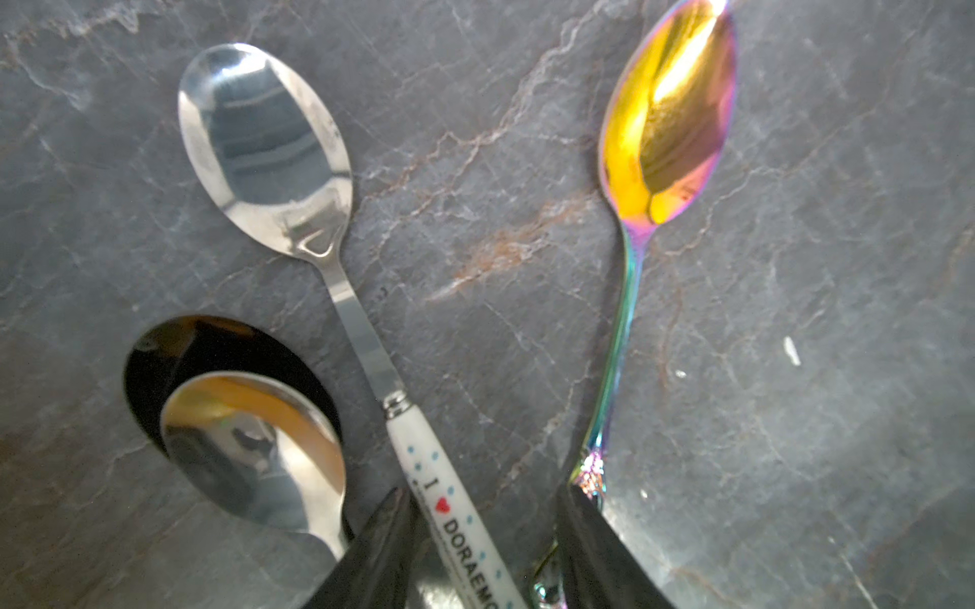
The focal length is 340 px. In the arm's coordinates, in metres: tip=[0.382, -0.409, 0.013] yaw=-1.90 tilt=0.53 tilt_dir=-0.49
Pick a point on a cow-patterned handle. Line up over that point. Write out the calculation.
Cow-patterned handle: at (485, 586)
Going straight down, the gripper lands at: (483, 492)
Offset right in the picture: about 0.000 m
Offset up in the picture: about -0.018 m
Picture right, in the arm's axes = (cos(yaw), sin(yaw)) = (cos(-1.90), sin(-1.90)) = (-0.323, -0.946)
Picture up, in the arm's axes = (-sin(yaw), cos(yaw)) = (0.946, -0.323)
Move = offset right * picture right + offset up * picture up = 0.000 * (-0.323, -0.946) + (-0.018) * (0.946, -0.323) = (-0.017, 0.006) m
New position = tip + move = (0.382, -0.409) + (-0.017, 0.006) = (0.365, -0.403) m
Distance to move = sqrt((-0.017)^2 + 0.006^2) = 0.018 m
Lined up before the move (within 0.02 m)? 0.018 < 0.02, so yes
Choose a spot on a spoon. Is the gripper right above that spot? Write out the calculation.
Spoon: at (262, 138)
Going straight down, the gripper lands at: (483, 492)
Offset right in the picture: about -0.061 m
Offset up in the picture: about 0.094 m
Picture right, in the arm's axes = (cos(yaw), sin(yaw)) = (cos(-1.90), sin(-1.90)) = (-0.323, -0.946)
Picture up, in the arm's axes = (-sin(yaw), cos(yaw)) = (0.946, -0.323)
Move = offset right * picture right + offset up * picture up = -0.061 * (-0.323, -0.946) + 0.094 * (0.946, -0.323) = (0.109, 0.027) m
New position = tip + move = (0.382, -0.409) + (0.109, 0.027) = (0.491, -0.382) m
Distance to move = sqrt(0.109^2 + 0.027^2) = 0.112 m
Lined up (within 0.02 m)? 0.112 >= 0.02, so no
